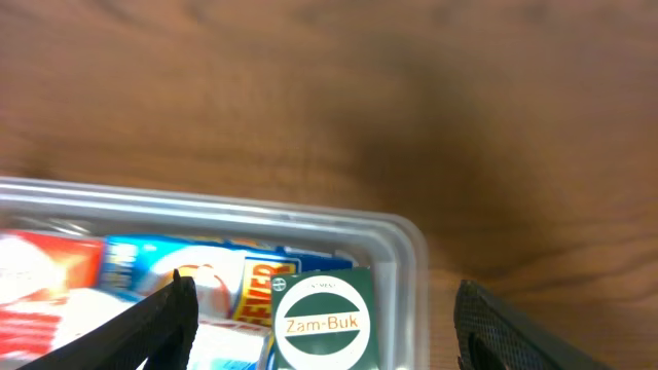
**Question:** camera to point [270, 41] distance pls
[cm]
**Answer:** 32.4 cm

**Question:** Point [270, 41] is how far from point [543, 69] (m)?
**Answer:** 0.267 m

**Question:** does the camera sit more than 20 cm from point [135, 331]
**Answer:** no

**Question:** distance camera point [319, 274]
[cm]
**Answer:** 21.3 cm

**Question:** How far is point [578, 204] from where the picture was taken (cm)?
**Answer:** 28.7 cm

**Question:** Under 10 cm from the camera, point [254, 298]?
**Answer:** no

